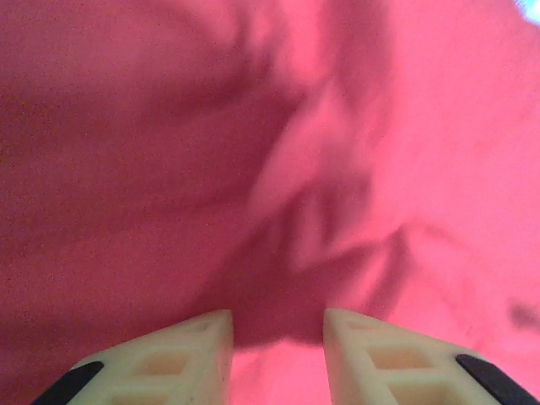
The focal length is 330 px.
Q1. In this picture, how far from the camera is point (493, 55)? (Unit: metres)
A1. 0.112 m

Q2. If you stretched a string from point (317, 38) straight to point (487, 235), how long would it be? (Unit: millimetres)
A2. 93 mm

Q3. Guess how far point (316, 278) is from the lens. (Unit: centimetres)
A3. 10.0 cm

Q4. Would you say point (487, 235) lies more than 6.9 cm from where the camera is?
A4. yes

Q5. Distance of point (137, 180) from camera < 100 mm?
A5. yes

